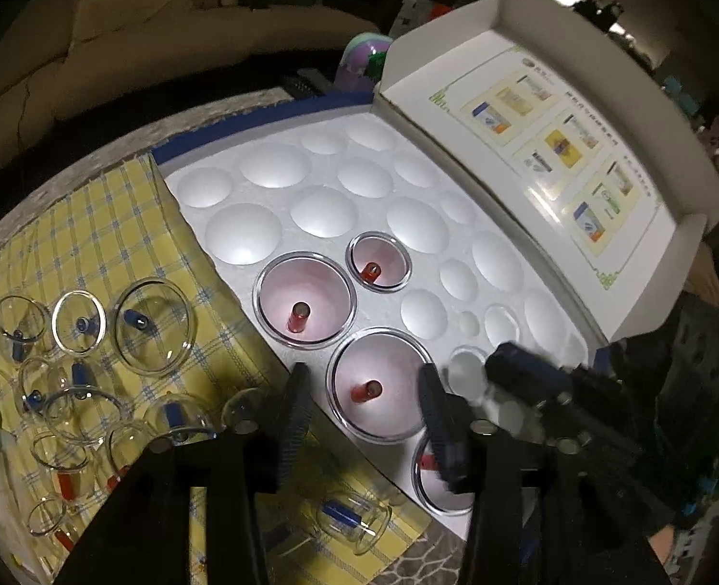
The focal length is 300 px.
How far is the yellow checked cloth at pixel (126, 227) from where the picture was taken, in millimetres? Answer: 242 mm
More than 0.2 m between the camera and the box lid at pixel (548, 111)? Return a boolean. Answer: true
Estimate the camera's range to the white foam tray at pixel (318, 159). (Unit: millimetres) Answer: 251 mm
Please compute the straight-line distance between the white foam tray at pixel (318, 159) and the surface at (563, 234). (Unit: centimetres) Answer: 26.5 cm
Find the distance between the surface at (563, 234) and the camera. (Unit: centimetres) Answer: 26.2 cm
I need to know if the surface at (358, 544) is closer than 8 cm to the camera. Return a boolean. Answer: false
